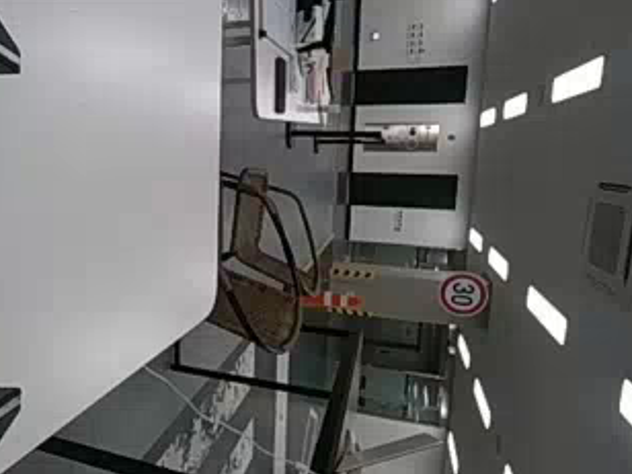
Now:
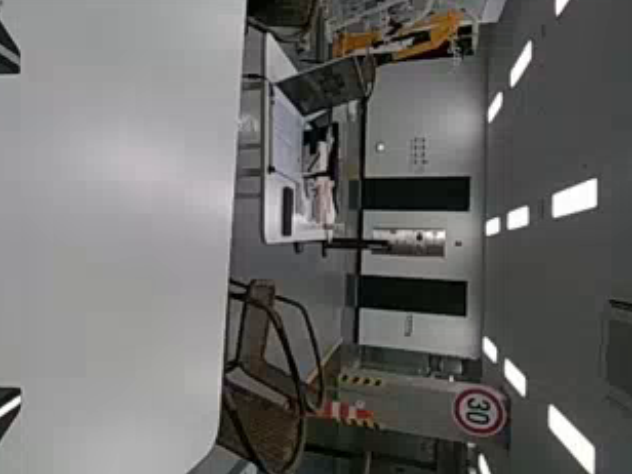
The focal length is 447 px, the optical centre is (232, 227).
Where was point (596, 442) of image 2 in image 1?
[570, 316]
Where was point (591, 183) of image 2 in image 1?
[597, 62]
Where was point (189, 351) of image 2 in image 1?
[181, 207]
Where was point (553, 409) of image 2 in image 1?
[532, 290]
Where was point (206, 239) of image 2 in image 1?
[193, 82]
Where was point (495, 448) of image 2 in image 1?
[474, 327]
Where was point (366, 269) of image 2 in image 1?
[357, 166]
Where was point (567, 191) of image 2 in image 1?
[570, 74]
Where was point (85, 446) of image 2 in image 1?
[68, 290]
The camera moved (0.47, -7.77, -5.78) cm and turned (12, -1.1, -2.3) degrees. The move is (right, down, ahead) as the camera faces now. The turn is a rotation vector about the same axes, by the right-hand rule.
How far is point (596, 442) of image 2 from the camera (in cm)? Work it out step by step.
In image 1: (570, 316)
Lens distortion: small
Corrected for the turn = (570, 316) rotated by (-12, 1.1, 2.3) degrees = (603, 437)
Disparity in x = 603 - 596 = 7 px, too small to triangulate
Estimated depth ≈ 381.8 cm
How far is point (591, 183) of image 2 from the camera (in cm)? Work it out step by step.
In image 1: (597, 62)
Lens distortion: small
Corrected for the turn = (597, 62) rotated by (-12, 1.1, 2.3) degrees = (597, 174)
Disparity in y = 174 - 183 = -9 px, too small to triangulate
Estimated depth ≈ 409.2 cm
